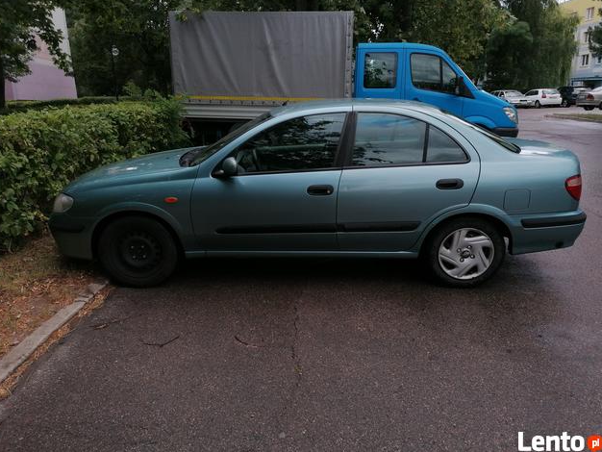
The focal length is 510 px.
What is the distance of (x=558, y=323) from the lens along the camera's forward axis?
3797mm

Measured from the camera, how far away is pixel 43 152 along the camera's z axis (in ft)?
17.7

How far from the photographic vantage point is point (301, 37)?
9.86 metres

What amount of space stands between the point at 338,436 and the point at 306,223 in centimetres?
197

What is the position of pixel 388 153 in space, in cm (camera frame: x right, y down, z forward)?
(72, -60, 425)

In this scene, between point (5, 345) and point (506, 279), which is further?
point (506, 279)

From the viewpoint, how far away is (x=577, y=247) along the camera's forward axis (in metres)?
5.58

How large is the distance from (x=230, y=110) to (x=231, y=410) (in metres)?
8.10

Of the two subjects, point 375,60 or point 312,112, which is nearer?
point 312,112

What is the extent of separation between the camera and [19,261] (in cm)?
497

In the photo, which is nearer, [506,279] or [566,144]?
[506,279]

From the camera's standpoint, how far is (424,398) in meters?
2.90

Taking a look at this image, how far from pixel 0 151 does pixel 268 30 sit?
20.7 feet

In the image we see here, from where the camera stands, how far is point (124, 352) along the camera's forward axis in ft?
11.3

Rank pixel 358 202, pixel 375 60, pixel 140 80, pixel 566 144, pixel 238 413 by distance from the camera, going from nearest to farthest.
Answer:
pixel 238 413 < pixel 358 202 < pixel 375 60 < pixel 566 144 < pixel 140 80

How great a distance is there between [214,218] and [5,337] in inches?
68.1

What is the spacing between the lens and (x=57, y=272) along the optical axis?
464cm

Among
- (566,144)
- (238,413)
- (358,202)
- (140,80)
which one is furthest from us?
(140,80)

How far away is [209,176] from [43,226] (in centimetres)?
268

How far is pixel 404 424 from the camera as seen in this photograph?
2.68 metres

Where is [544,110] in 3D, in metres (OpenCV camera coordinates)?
(17.46, -8.30, 36.64)

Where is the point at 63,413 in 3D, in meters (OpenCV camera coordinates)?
(-1.31, 1.03, 2.80)

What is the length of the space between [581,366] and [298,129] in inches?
107
